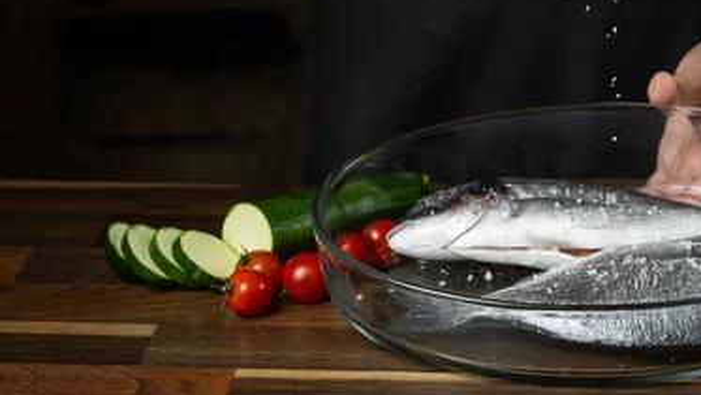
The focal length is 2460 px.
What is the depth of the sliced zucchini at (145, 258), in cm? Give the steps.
Edge pixels: (134, 224), (156, 286)
Actual size ≈ 4.2 cm
Size in the image = √((156 − 134)² + (286 − 224)²) = 66 px
Distance = focal length × actual size ÷ size in the image = 2460 × 4.2 ÷ 66 = 156.5 cm
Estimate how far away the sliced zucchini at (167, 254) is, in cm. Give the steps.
Edge pixels: (166, 227), (181, 287)
Actual size ≈ 3.9 cm
Size in the image = √((181 − 166)² + (287 − 227)²) = 62 px
Distance = focal length × actual size ÷ size in the image = 2460 × 3.9 ÷ 62 = 154.7 cm
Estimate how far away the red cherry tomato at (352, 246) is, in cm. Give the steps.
Edge pixels: (341, 234), (373, 259)
Actual size ≈ 2.6 cm
Size in the image = √((373 − 341)² + (259 − 234)²) = 41 px
Distance = focal length × actual size ÷ size in the image = 2460 × 2.6 ÷ 41 = 156.0 cm
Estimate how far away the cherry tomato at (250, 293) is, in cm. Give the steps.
Edge pixels: (226, 293), (275, 293)
Actual size ≈ 3.1 cm
Size in the image = 275 − 226 = 49 px
Distance = focal length × actual size ÷ size in the image = 2460 × 3.1 ÷ 49 = 155.6 cm
